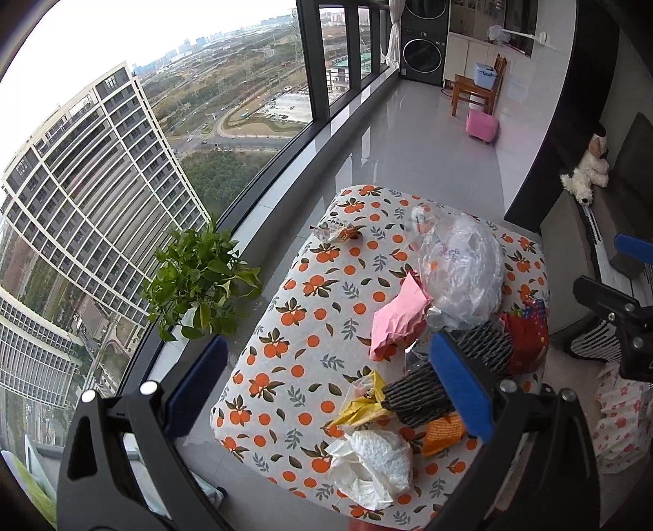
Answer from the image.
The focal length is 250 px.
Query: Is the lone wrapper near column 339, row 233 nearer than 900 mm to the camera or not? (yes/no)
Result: Yes
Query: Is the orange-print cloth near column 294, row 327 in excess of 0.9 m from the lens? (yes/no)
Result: No
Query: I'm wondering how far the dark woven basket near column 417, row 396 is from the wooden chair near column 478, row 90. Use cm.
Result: 266.2 cm
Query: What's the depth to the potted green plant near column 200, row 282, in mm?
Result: I'd say 738 mm.
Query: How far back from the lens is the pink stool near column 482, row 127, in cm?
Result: Roughly 162.7 cm from the viewpoint.
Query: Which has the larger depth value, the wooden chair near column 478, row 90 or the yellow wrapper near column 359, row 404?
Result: The wooden chair is further.
